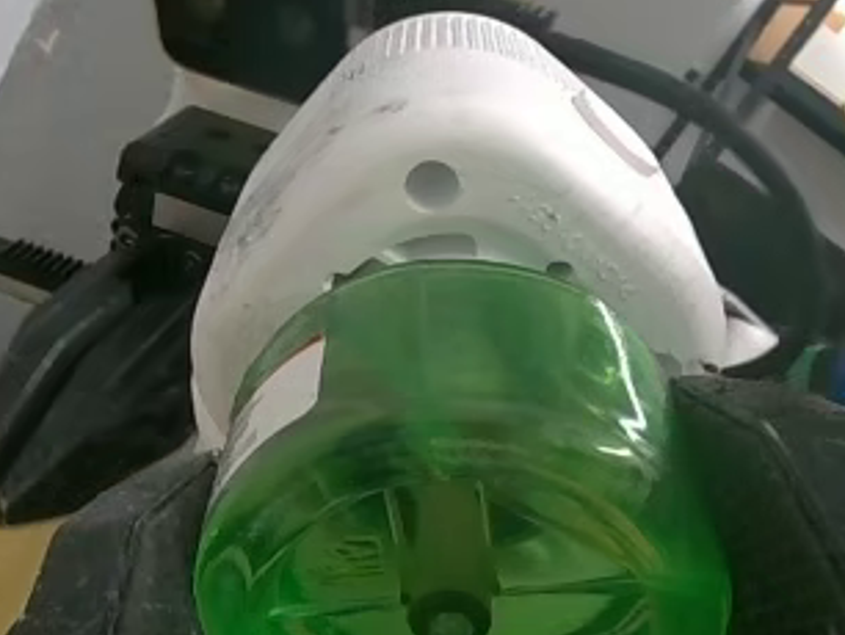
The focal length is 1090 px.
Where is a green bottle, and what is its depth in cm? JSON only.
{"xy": [462, 586], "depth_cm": 8.3}
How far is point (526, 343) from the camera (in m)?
0.09
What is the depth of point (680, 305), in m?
0.12
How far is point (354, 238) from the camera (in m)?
0.12
